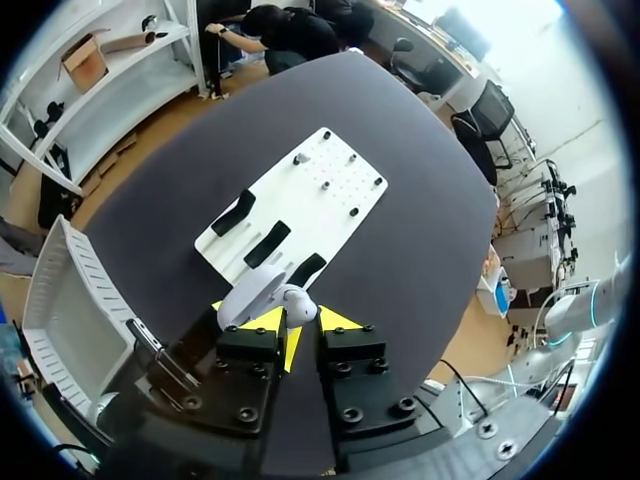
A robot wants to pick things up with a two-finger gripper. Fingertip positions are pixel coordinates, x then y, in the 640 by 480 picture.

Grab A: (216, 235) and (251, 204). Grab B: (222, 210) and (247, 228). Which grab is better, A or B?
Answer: B

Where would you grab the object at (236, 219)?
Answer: [[225, 208], [246, 229]]

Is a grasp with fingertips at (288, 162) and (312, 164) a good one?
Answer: Yes

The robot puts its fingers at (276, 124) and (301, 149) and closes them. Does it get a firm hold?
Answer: No

